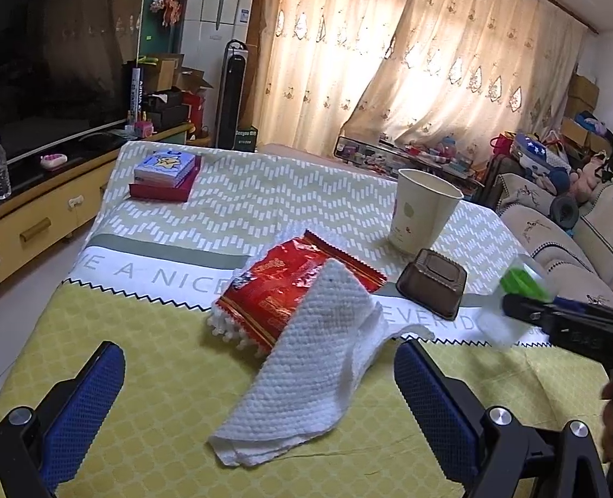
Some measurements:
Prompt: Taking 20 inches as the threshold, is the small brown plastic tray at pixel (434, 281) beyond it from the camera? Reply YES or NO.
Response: NO.

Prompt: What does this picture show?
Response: It shows robot grippers over a cloth-covered table scattered with a few household items and packaging in a cluttered living room.

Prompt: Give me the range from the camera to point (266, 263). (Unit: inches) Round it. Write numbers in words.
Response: Nine inches.

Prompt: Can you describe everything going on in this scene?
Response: A table in a lived-in room holds a red snack packet, a crumpled white cloth or paper towel, a paper cup, a small brown plastic tray and a couple of small boxes. Dark gripper fingers with blue pads reach in from the bottom, and another dark gripper at the right is by a blurry clear and green container. Behind the table are patterned curtains, a TV on a wooden cabinet and a sofa piled with belongings.

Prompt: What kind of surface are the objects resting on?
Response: They are on a table covered with a patterned yellow-green, white and grey tablecloth that has lettering across it.

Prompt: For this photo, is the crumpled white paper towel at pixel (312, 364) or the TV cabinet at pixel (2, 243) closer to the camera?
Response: The crumpled white paper towel.

